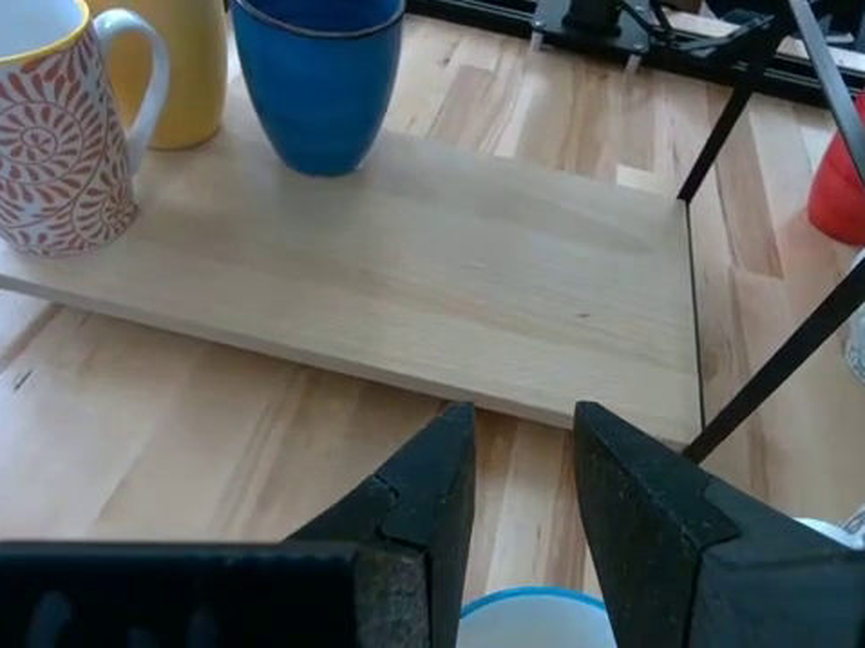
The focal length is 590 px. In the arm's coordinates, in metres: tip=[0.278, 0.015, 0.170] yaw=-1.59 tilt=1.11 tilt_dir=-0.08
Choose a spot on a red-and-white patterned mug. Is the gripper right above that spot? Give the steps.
Red-and-white patterned mug: pixel (6, 104)
Where the gripper would land: below the image
Offset right in the image ≈ -0.193 m
Offset up in the image ≈ 0.157 m
Image right, in the arm's axes = (cos(yaw), sin(yaw)) = (cos(-1.59), sin(-1.59)) = (-0.019, -1.000)
Image up, in the arm's axes = (-sin(yaw), cos(yaw)) = (1.000, -0.019)
Move = offset right × image right + offset up × image up = -0.193 × (-0.019, -1.000) + 0.157 × (1.000, -0.019) = (0.161, 0.190) m
Target = tip + move = (0.278, 0.015) + (0.161, 0.190) = (0.439, 0.205) m
Length of the move = √(0.161² + 0.190²) = 0.249 m
Lined up (within 0.02 m)? 0.249 ≥ 0.02, so no
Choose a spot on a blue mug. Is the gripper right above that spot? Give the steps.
Blue mug: pixel (319, 42)
Where the gripper would land: below the image
Offset right in the image ≈ -0.084 m
Offset up in the image ≈ 0.231 m
Image right, in the arm's axes = (cos(yaw), sin(yaw)) = (cos(-1.59), sin(-1.59)) = (-0.019, -1.000)
Image up, in the arm's axes = (-sin(yaw), cos(yaw)) = (1.000, -0.019)
Move = offset right × image right + offset up × image up = -0.084 × (-0.019, -1.000) + 0.231 × (1.000, -0.019) = (0.233, 0.080) m
Target = tip + move = (0.278, 0.015) + (0.233, 0.080) = (0.511, 0.095) m
Length of the move = √(0.233² + 0.080²) = 0.246 m
Lined up (within 0.02 m)? 0.246 ≥ 0.02, so no
